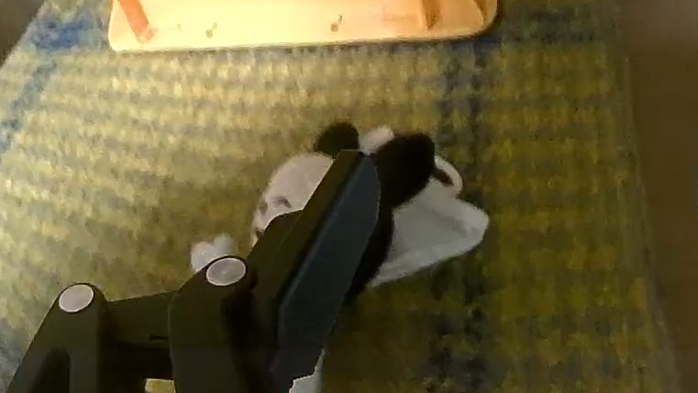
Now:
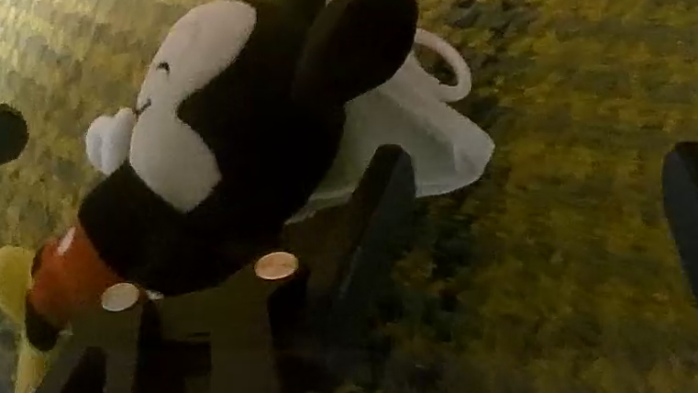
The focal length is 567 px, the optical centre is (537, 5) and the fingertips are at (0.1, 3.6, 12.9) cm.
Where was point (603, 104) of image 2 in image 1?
[550, 181]
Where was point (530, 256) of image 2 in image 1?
[522, 280]
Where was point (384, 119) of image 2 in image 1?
[420, 216]
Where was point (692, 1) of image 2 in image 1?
[599, 103]
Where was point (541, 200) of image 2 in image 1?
[523, 245]
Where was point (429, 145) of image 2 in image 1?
[449, 224]
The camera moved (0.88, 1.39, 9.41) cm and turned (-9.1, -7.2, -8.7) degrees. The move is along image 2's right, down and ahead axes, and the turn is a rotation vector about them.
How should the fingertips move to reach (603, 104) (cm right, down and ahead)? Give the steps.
Match in image 1: (550, 181)
Lens distortion: too large to triangulate
Estimated depth ≈ 16.9 cm
Right of the camera = (x - centre x) × depth / focal length = (603 - 537) × 16.9 / 567 = 2.0 cm
Down from the camera = (y - centre y) × depth / focal length = (104 - 5) × 16.9 / 567 = 3.0 cm
From the fingertips = (right, down, depth) - fingertips = (2.0, 3.0, 16.9) - (0.1, 3.6, 12.9) = (1.9, -0.6, 4.0) cm
Would the fingertips close on that exact spot? no
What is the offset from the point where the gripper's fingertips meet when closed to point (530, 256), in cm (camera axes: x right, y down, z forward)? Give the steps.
Match in image 1: (522, 280)
Lens distortion: too large to triangulate
Estimated depth ≈ 13.7 cm
Right of the camera ≈ -0.2 cm
Down from the camera ≈ 6.5 cm
From the fingertips = (right, down, depth) - fingertips = (-0.2, 6.5, 13.7) - (0.1, 3.6, 12.9) = (-0.3, 2.9, 0.8) cm
Would the fingertips close on that exact spot? no
